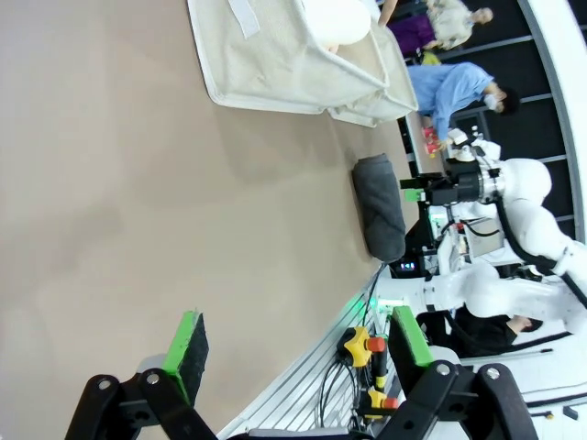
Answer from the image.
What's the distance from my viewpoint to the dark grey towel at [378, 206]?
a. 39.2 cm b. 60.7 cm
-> b. 60.7 cm
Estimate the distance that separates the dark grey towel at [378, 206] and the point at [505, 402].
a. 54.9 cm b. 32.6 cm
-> a. 54.9 cm
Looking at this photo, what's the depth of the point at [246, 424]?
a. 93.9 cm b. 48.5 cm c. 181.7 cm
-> b. 48.5 cm
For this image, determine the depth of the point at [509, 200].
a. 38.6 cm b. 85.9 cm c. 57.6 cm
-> c. 57.6 cm
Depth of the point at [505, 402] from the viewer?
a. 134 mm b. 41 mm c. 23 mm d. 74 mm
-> d. 74 mm
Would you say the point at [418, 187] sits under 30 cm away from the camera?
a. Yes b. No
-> b. No
